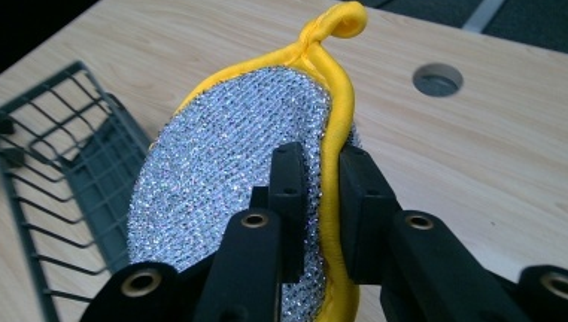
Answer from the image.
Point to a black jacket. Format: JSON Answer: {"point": null}
Point to the scrubber. Format: JSON Answer: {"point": [230, 166]}
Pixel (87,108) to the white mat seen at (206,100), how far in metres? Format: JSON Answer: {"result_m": null}
Where in the image can you see the basket? Format: JSON Answer: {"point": [58, 166]}
